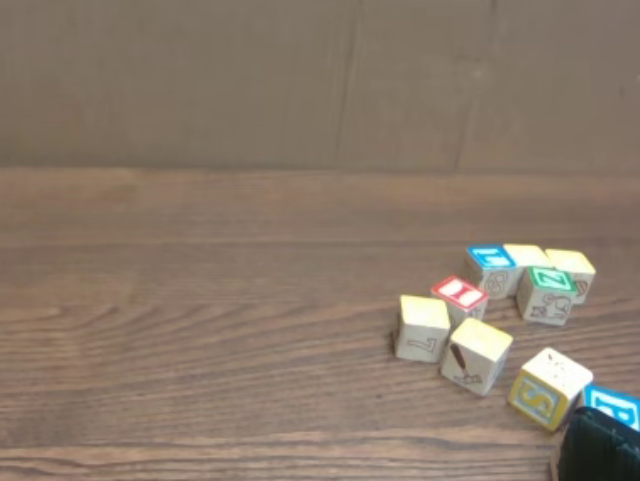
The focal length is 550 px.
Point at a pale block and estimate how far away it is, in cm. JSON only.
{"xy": [424, 310], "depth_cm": 35.8}
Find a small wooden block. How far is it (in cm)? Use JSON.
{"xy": [476, 353], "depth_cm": 32.6}
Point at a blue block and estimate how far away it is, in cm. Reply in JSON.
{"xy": [620, 400], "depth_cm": 29.8}
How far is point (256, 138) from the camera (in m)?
0.60
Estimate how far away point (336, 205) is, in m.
0.55
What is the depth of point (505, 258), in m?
0.42
